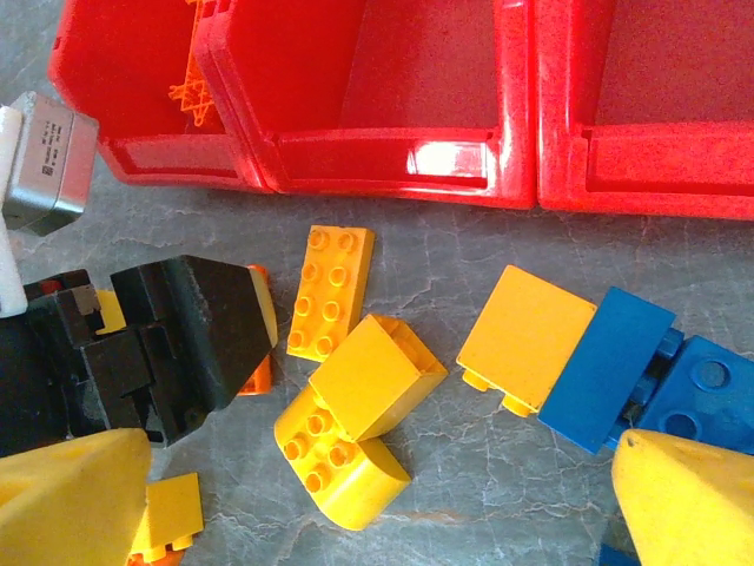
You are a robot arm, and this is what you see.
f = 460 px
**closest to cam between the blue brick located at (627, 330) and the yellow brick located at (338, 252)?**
The blue brick is in front.

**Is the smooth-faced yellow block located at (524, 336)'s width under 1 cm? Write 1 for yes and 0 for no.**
0

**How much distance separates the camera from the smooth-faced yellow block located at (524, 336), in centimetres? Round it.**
Estimated at 15 cm.

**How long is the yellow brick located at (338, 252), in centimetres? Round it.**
That's around 6 cm.

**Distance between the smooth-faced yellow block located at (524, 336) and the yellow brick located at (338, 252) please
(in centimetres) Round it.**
Best guess: 10 cm.

